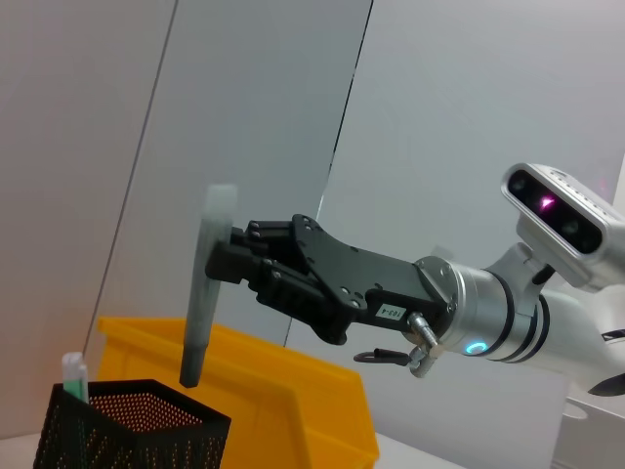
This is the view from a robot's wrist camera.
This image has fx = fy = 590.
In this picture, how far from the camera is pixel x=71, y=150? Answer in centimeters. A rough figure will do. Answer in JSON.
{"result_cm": 50}
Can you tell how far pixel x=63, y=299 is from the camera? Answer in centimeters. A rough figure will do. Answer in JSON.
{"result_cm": 53}
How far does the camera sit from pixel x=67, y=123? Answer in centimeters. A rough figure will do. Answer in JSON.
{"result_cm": 49}
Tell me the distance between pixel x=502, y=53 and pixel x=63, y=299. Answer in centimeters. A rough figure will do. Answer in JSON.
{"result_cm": 70}
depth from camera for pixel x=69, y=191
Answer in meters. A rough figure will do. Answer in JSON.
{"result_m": 0.51}
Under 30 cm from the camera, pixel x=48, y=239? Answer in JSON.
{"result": false}
